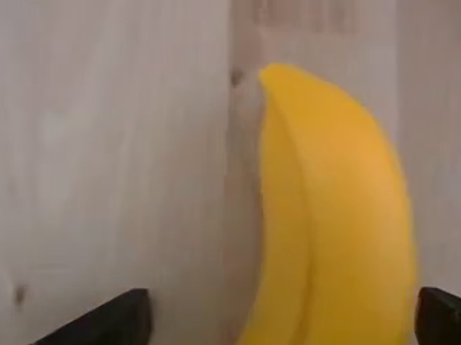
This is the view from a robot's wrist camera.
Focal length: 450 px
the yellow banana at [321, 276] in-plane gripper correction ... 8 mm to the right, 17 mm up.
